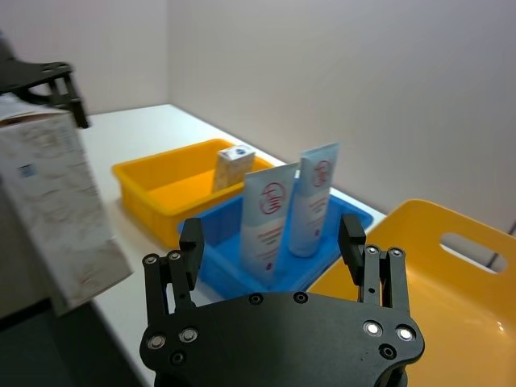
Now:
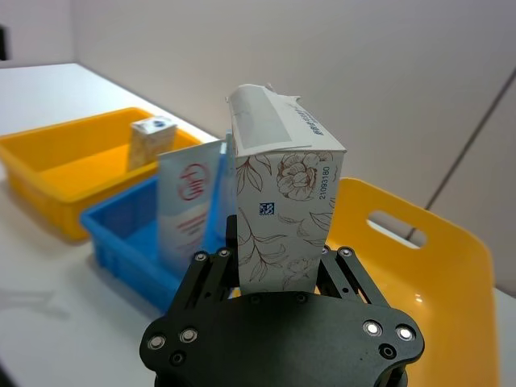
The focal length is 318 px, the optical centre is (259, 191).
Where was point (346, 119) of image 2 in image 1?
[415, 144]
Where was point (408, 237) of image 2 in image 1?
[489, 264]
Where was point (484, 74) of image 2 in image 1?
out of view
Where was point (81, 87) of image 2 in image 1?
[174, 123]
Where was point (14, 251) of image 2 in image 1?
[127, 254]
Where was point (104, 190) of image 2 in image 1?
[196, 207]
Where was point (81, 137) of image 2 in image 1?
[176, 164]
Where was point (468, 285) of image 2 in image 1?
out of view
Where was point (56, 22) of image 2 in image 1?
[157, 72]
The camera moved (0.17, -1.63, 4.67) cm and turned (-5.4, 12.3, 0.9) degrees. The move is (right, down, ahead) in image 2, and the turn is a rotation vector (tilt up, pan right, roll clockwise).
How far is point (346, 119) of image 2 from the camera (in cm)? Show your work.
Match in image 1: (415, 144)
Lens distortion: small
Corrected for the turn = (415, 144) rotated by (5.4, -12.3, -0.9) degrees = (338, 116)
Disparity in x = 338 - 346 = -8 px, too small to triangulate
Estimated depth ≈ 49.3 cm
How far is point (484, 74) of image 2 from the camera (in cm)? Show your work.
Match in image 1: out of view, so can't triangulate
Estimated depth ≈ 37.3 cm
